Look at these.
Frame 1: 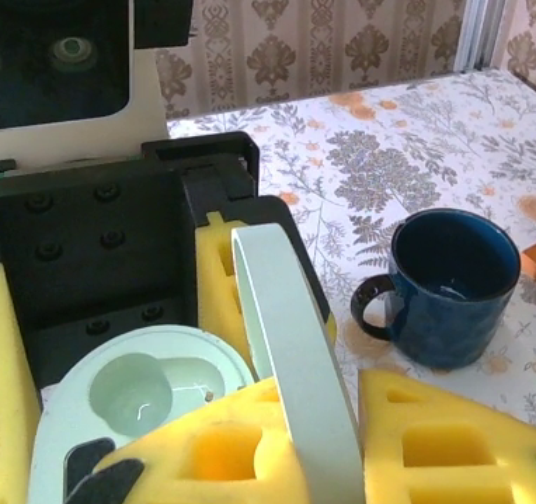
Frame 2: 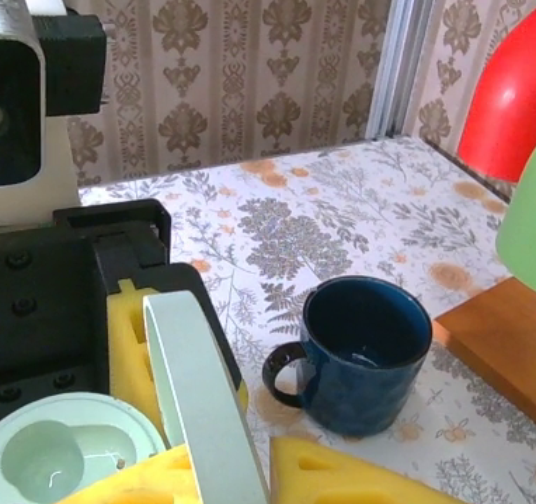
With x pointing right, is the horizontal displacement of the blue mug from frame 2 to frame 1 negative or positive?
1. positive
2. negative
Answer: 1
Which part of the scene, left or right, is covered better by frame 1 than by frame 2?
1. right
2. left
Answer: 2
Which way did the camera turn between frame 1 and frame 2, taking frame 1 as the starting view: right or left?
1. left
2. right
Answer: 2
